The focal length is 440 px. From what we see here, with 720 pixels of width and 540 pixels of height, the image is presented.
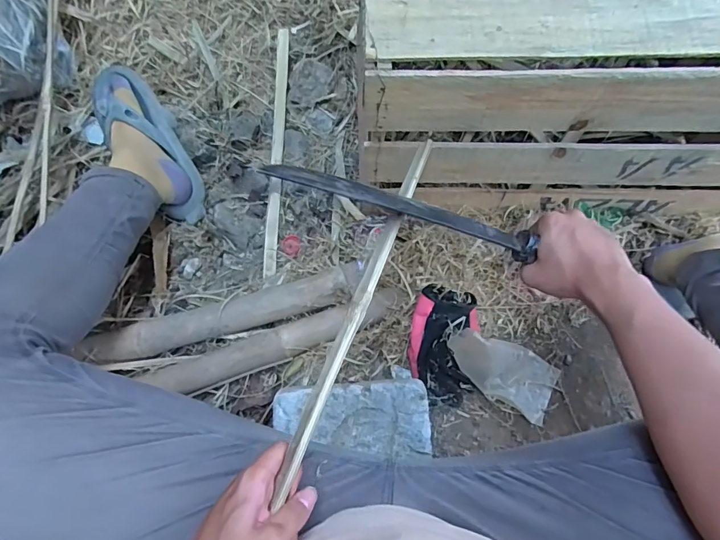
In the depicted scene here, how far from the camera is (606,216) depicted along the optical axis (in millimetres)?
685

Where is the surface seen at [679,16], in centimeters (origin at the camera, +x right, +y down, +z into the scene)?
(31.5, -25.1, 43.3)

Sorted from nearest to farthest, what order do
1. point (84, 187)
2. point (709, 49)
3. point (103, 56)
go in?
point (709, 49) → point (84, 187) → point (103, 56)

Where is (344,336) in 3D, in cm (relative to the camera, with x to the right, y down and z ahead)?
(-1.4, 6.1, 40.1)

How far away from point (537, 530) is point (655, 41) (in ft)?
1.512

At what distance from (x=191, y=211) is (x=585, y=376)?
68.9 centimetres

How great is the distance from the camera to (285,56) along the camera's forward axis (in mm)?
828

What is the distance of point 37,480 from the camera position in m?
0.360

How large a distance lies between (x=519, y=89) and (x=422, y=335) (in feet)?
1.151

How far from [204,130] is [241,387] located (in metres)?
0.465

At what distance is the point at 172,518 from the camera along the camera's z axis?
0.372 metres

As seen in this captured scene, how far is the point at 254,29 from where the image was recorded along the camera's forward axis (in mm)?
855

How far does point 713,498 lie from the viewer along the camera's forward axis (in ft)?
0.946

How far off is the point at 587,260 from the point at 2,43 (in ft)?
2.971

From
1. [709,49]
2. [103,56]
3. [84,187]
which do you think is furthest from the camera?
[103,56]

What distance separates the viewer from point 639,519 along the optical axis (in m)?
0.336

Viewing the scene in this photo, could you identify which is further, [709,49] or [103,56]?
[103,56]

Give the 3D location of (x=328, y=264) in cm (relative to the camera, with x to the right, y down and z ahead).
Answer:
(-5.1, -1.0, 70.5)

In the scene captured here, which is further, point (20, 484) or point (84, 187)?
point (84, 187)

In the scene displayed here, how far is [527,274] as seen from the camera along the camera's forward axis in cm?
46.5

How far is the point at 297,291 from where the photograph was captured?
65.7 cm

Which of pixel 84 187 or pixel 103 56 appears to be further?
pixel 103 56

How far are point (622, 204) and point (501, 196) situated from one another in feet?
0.624
